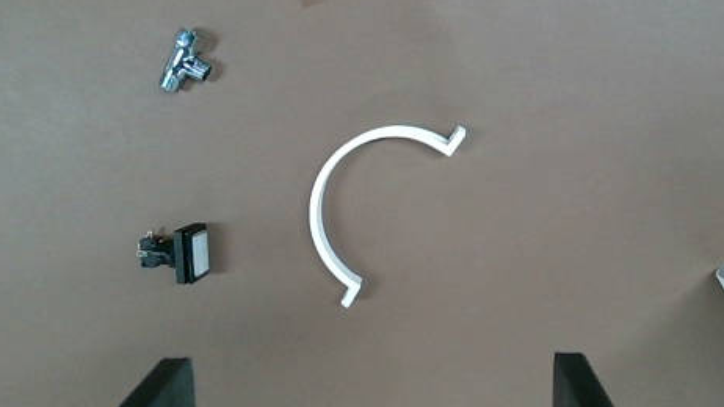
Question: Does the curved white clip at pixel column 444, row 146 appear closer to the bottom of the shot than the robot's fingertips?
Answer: no

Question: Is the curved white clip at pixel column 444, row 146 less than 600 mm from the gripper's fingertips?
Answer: yes

